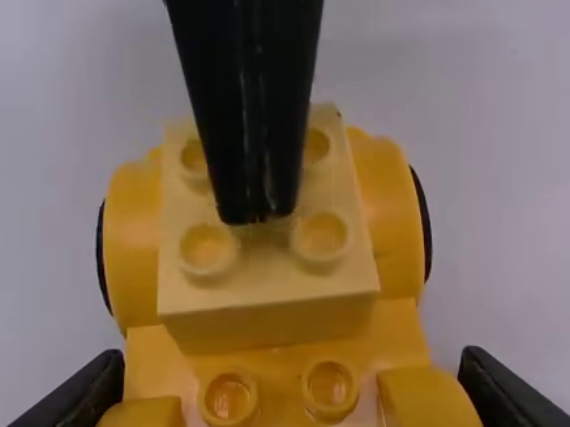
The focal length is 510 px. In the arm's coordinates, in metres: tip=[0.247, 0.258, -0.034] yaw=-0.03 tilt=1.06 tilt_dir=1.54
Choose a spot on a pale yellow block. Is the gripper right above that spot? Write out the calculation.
Pale yellow block: pixel (265, 273)
Where the gripper would land: (296, 379)
Gap right in the picture ≈ -0.004 m
Gap up in the picture ≈ 0.008 m
Picture right, in the arm's axes = (cos(yaw), sin(yaw)) = (cos(-0.03), sin(-0.03)) = (1.000, -0.030)
Picture up, in the arm's axes = (-sin(yaw), cos(yaw)) = (0.030, 1.000)
Move = gap right × picture right + gap up × picture up = -0.004 × (1.000, -0.030) + 0.008 × (0.030, 1.000) = (-0.004, 0.008) m
New position = tip + move = (0.247, 0.258) + (-0.004, 0.008) = (0.243, 0.266) m
Distance to move = √((-0.004)² + 0.008²) = 0.009 m
Lined up (within 0.02 m)? 0.009 < 0.02, so yes
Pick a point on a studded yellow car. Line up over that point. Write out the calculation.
Studded yellow car: pixel (168, 355)
Where the gripper would land: (296, 379)
Gap right in the picture ≈ -0.022 m
Gap up in the picture ≈ 0.001 m
Picture right, in the arm's axes = (cos(yaw), sin(yaw)) = (cos(-0.03), sin(-0.03)) = (1.000, -0.030)
Picture up, in the arm's axes = (-sin(yaw), cos(yaw)) = (0.030, 1.000)
Move = gap right × picture right + gap up × picture up = -0.022 × (1.000, -0.030) + 0.001 × (0.030, 1.000) = (-0.022, 0.002) m
New position = tip + move = (0.247, 0.258) + (-0.022, 0.002) = (0.225, 0.260) m
Distance to move = √((-0.022)² + 0.002²) = 0.022 m
Lined up to begin with (within 0.02 m)? 0.022 ≥ 0.02, so no
